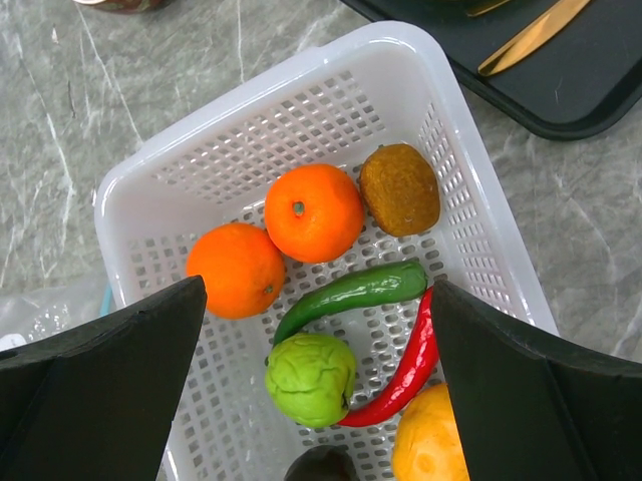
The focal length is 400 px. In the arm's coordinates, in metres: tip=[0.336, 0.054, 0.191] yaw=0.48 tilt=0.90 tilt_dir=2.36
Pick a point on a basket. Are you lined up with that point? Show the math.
Basket: at (351, 95)
Where the gripper would land if lowered vertically: (403, 256)
Error right in the image ≈ -0.022 m
Error up in the image ≈ 0.109 m
Image right, in the arm's axes = (cos(yaw), sin(yaw)) = (cos(0.48), sin(0.48)) = (0.887, 0.462)
Image up, in the arm's axes = (-sin(yaw), cos(yaw)) = (-0.462, 0.887)
Move = error right × image right + error up × image up = -0.022 × (0.887, 0.462) + 0.109 × (-0.462, 0.887) = (-0.070, 0.087) m
Goal = tip + move = (0.336, 0.054) + (-0.070, 0.087) = (0.266, 0.141) m
Length of the move = √((-0.070)² + 0.087²) = 0.112 m
Lined up (within 0.02 m)? 0.112 ≥ 0.02, so no
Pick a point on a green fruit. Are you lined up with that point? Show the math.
Green fruit: at (311, 373)
Where the gripper would land if lowered vertically: (403, 256)
Error right in the image ≈ -0.052 m
Error up in the image ≈ -0.079 m
Image right, in the arm's axes = (cos(yaw), sin(yaw)) = (cos(0.48), sin(0.48)) = (0.887, 0.462)
Image up, in the arm's axes = (-sin(yaw), cos(yaw)) = (-0.462, 0.887)
Move = error right × image right + error up × image up = -0.052 × (0.887, 0.462) + (-0.079) × (-0.462, 0.887) = (-0.010, -0.094) m
Goal = tip + move = (0.336, 0.054) + (-0.010, -0.094) = (0.326, -0.040) m
Length of the move = √((-0.010)² + (-0.094)²) = 0.095 m
Lined up (within 0.02 m)? 0.095 ≥ 0.02, so no
